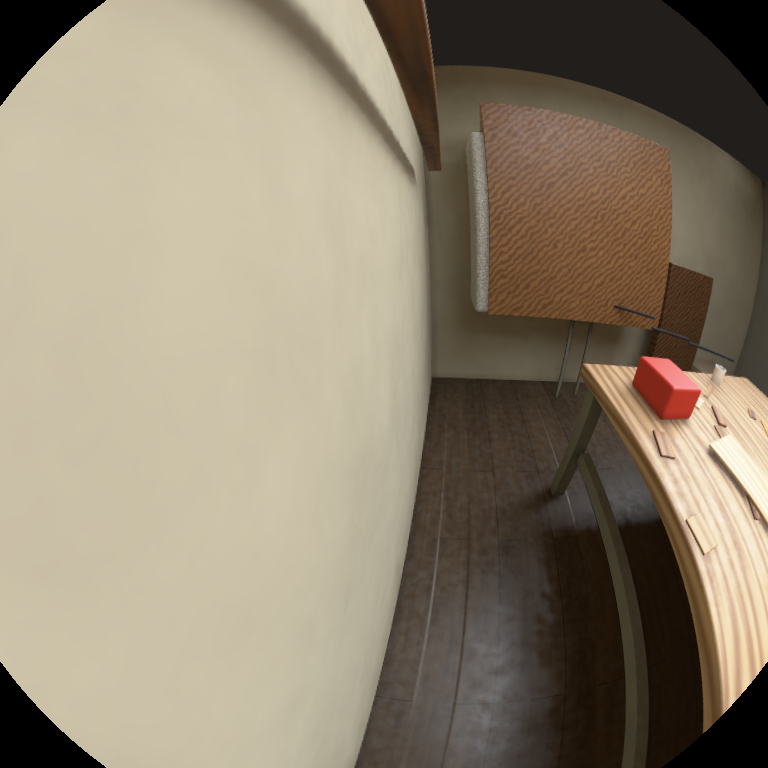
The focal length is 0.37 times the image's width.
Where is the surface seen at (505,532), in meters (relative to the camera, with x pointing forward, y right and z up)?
(1.136, 0.572, -0.700)

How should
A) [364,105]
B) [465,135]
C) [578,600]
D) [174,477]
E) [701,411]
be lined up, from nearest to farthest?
[174,477] < [364,105] < [701,411] < [578,600] < [465,135]

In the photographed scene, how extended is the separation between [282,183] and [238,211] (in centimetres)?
6.0

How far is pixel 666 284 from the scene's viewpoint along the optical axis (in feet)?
4.27

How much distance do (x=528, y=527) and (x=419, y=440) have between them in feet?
2.35

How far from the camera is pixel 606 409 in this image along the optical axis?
79.6cm

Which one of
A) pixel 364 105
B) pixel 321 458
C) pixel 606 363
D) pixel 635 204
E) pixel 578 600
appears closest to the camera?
pixel 321 458

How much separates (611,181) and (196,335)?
2.09 meters

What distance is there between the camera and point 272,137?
0.14 meters

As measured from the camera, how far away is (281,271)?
183mm

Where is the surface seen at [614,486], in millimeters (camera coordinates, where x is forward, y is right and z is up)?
(1199, 1334, -593)

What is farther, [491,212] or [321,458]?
[491,212]

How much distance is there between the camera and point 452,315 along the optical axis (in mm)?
2131

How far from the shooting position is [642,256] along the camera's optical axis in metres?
1.18

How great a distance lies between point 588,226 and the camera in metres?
1.22

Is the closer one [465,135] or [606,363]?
[465,135]

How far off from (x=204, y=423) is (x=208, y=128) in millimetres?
157

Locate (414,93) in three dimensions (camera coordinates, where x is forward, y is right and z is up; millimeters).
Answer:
(317, 54, 517)

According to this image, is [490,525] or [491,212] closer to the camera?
[490,525]

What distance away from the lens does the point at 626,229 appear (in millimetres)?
1134

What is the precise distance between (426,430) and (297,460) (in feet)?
5.53

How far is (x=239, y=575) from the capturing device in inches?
5.28

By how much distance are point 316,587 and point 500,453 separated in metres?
1.57
